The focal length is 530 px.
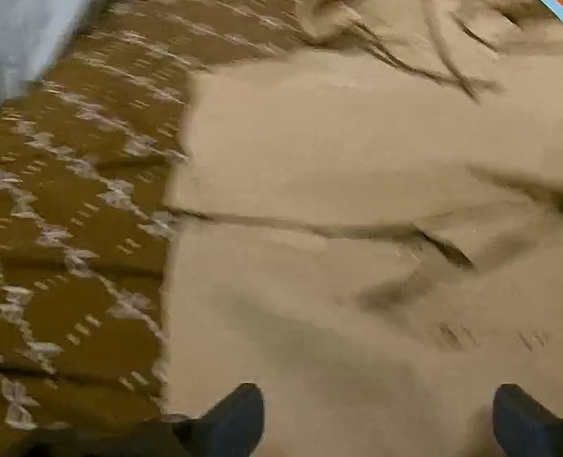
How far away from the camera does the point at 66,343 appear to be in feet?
1.069

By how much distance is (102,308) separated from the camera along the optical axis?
347mm

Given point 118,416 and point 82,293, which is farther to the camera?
point 82,293

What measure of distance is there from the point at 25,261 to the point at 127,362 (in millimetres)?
169

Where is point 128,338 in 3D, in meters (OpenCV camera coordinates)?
(-0.099, 0.068, 0.320)

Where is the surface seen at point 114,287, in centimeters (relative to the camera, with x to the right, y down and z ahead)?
(-12.2, 4.0, 36.6)

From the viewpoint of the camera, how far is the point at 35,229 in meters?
0.453

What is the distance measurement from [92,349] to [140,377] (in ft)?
0.156

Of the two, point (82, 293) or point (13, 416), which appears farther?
point (82, 293)

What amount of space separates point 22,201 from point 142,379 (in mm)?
294

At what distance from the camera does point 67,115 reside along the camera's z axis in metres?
0.628

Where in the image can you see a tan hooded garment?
[443, 213]

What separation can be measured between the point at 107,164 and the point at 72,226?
0.086m

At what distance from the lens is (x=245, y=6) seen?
30.65 inches

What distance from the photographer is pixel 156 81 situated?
639 mm

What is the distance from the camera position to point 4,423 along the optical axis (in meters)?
0.283

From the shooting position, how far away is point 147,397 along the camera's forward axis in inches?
11.08
